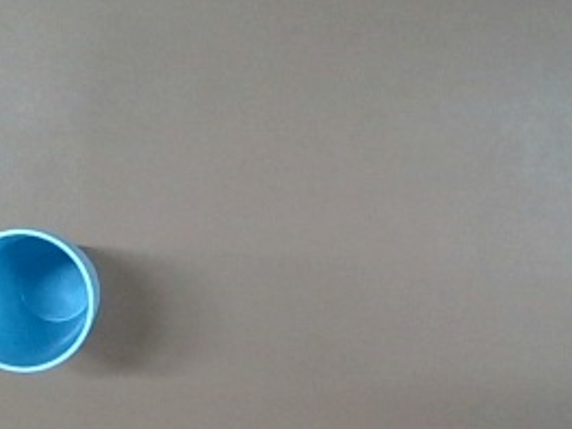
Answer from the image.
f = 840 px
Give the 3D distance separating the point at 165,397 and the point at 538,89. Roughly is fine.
approx. 33 centimeters
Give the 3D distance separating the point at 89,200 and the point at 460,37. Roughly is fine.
approx. 27 centimeters
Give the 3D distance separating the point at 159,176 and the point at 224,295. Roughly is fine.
approx. 9 centimeters
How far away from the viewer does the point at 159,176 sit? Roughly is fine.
approx. 56 centimeters
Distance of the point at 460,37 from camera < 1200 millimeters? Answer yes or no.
yes
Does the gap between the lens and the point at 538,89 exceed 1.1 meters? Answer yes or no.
no
